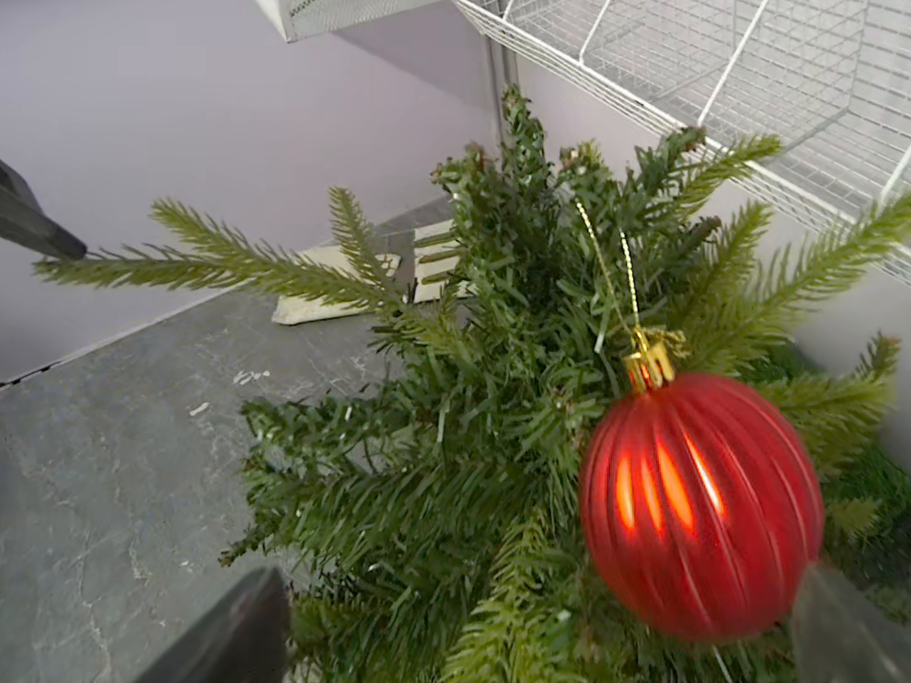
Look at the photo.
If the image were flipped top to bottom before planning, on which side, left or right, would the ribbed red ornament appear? right
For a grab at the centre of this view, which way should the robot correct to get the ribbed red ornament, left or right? right
